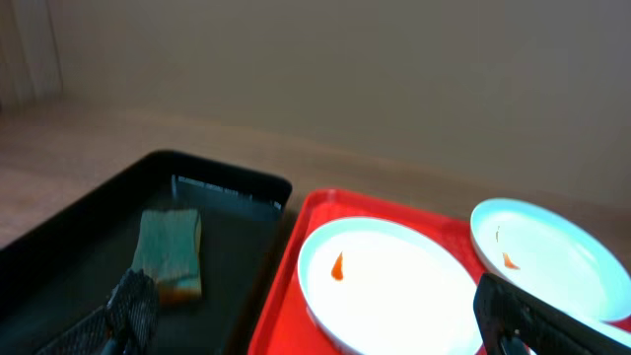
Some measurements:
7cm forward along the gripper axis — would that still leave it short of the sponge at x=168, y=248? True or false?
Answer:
true
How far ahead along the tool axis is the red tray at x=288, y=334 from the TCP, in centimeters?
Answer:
approximately 10.8cm
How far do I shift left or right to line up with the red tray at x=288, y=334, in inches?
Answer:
left by 0.9in
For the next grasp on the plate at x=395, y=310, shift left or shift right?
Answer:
right
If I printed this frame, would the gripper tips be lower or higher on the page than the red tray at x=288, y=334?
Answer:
higher
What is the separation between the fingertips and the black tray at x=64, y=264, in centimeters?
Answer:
approximately 29.0cm
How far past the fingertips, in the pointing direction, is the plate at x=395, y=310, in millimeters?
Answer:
approximately 148mm
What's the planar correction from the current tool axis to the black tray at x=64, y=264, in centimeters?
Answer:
left by 22.1cm, then down by 11.8cm
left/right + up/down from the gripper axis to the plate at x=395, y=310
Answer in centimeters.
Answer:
right by 7.6cm, then down by 17.5cm
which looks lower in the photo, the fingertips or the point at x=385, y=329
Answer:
the point at x=385, y=329
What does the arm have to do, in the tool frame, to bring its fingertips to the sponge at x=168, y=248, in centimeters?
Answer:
left by 13.2cm, then down by 10.8cm, then forward by 15.5cm
